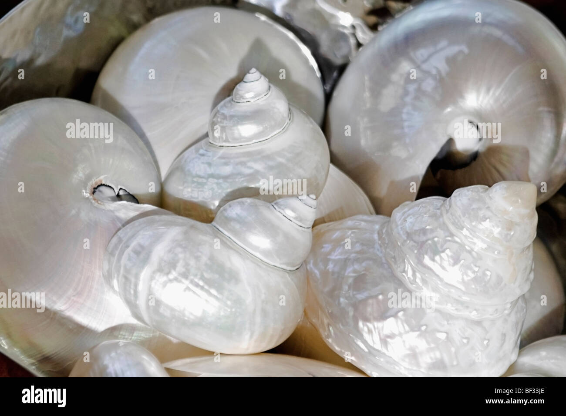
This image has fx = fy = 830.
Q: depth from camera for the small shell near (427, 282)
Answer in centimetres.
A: roughly 22.6 cm
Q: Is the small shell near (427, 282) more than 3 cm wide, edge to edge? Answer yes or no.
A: yes
